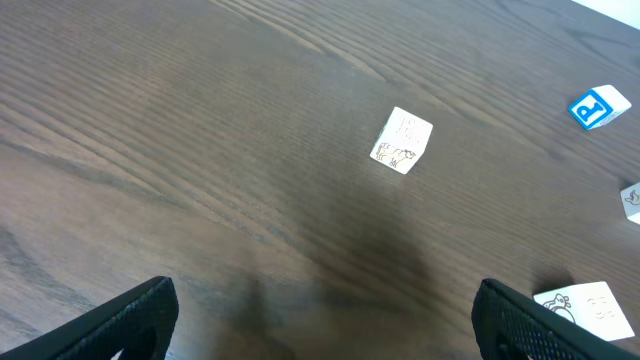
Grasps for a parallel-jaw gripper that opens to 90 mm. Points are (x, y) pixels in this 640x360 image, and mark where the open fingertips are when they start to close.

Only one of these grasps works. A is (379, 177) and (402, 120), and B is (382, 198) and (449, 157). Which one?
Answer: A

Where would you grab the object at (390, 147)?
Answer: [[363, 132], [426, 166]]

